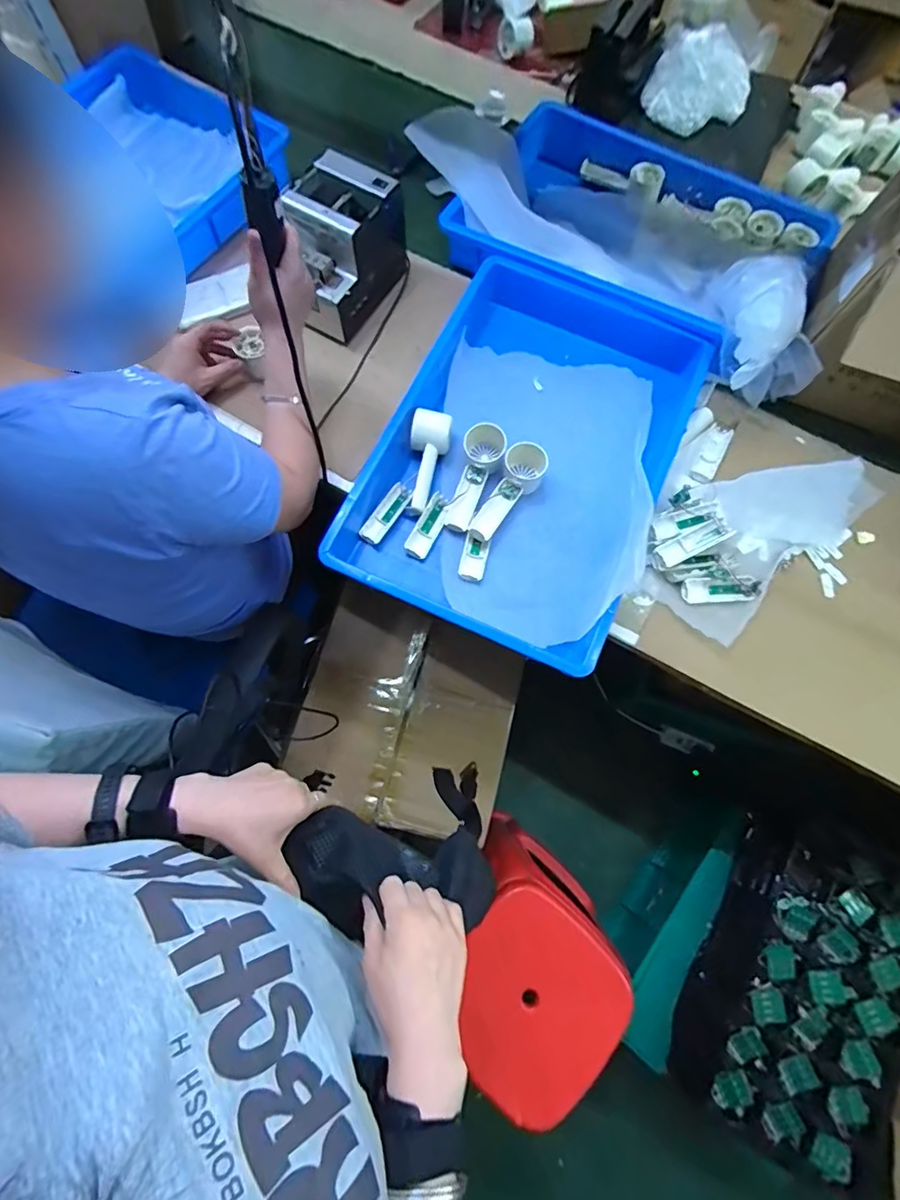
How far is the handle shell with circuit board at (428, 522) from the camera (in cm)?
71.6
